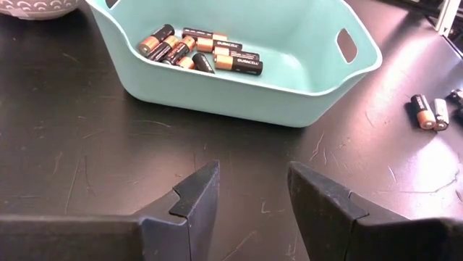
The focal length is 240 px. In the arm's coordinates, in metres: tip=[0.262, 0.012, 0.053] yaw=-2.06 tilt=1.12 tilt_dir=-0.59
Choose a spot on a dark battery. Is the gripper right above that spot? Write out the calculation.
Dark battery: at (205, 64)
Where the gripper would land: (226, 235)
Offset right in the picture ≈ -0.033 m
Offset up in the picture ≈ 0.164 m
Picture right, in the arm's axes = (cos(yaw), sin(yaw)) = (cos(-2.06), sin(-2.06)) = (-0.470, -0.883)
Picture up, in the arm's axes = (-sin(yaw), cos(yaw)) = (0.883, -0.470)
Move = offset right * picture right + offset up * picture up = -0.033 * (-0.470, -0.883) + 0.164 * (0.883, -0.470) = (0.160, -0.048) m
Target = tip + move = (0.262, 0.012) + (0.160, -0.048) = (0.422, -0.036) m
Length of the move = sqrt(0.160^2 + (-0.048)^2) = 0.167 m
Lined up (within 0.02 m)? 0.167 >= 0.02, so no
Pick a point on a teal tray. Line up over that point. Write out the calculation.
Teal tray: at (288, 29)
Where the gripper would land: (226, 235)
Offset right in the picture ≈ 0.059 m
Offset up in the picture ≈ 0.222 m
Picture right, in the arm's axes = (cos(yaw), sin(yaw)) = (cos(-2.06), sin(-2.06)) = (-0.470, -0.883)
Picture up, in the arm's axes = (-sin(yaw), cos(yaw)) = (0.883, -0.470)
Move = offset right * picture right + offset up * picture up = 0.059 * (-0.470, -0.883) + 0.222 * (0.883, -0.470) = (0.168, -0.156) m
Target = tip + move = (0.262, 0.012) + (0.168, -0.156) = (0.430, -0.144) m
Length of the move = sqrt(0.168^2 + (-0.156)^2) = 0.229 m
Lined up before moving (within 0.02 m)? 0.229 >= 0.02, so no
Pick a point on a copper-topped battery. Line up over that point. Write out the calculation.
Copper-topped battery: at (206, 44)
Where the gripper would land: (226, 235)
Offset right in the picture ≈ -0.035 m
Offset up in the picture ≈ 0.200 m
Picture right, in the arm's axes = (cos(yaw), sin(yaw)) = (cos(-2.06), sin(-2.06)) = (-0.470, -0.883)
Picture up, in the arm's axes = (-sin(yaw), cos(yaw)) = (0.883, -0.470)
Move = offset right * picture right + offset up * picture up = -0.035 * (-0.470, -0.883) + 0.200 * (0.883, -0.470) = (0.193, -0.063) m
Target = tip + move = (0.262, 0.012) + (0.193, -0.063) = (0.455, -0.051) m
Length of the move = sqrt(0.193^2 + (-0.063)^2) = 0.203 m
Lined up before moving (within 0.02 m)? 0.203 >= 0.02, so no
